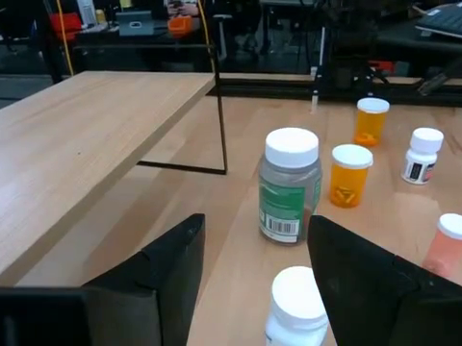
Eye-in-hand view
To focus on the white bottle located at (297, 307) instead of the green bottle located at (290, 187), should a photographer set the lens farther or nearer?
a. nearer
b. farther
a. nearer
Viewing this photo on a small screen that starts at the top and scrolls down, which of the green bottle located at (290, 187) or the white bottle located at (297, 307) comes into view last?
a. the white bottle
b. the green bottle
a. the white bottle
